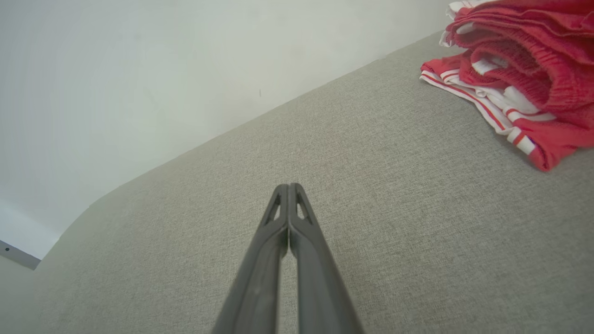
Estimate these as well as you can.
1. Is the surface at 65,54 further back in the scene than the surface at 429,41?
yes
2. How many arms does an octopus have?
Eight
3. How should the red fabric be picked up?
Pinch a loose fold near its edge and lift slowly so it doesn't snag.
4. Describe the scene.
A gripper with two grey fingers points out over a wide grey-beige surface with a fine texture. A crumpled pile of red fabric with white striped trim lies at the upper right. A plain pale wall or panel fills the background.
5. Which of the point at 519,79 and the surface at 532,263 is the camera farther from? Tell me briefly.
That's the point at 519,79.
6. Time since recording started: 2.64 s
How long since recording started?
2.64 s
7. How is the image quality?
It looks slightly hazy and soft, with the near part of the gripper blurred.
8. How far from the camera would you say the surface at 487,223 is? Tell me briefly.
The camera is 14.3 centimeters from the surface at 487,223.
